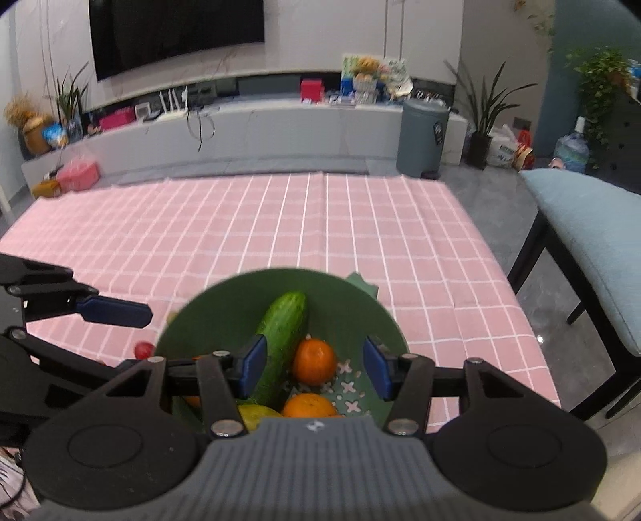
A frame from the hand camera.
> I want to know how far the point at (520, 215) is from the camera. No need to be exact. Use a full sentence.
The distance between the lens and the point at (520, 215) is 4 ft.
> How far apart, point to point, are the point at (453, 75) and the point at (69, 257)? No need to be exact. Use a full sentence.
The distance separating the point at (453, 75) and the point at (69, 257) is roughly 7 ft.
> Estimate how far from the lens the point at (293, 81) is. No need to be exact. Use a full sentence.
Looking through the camera, the point at (293, 81) is about 5 ft away.
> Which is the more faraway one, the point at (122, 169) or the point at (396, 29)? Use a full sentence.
Of the point at (122, 169) and the point at (396, 29), the camera is farther from the point at (122, 169).
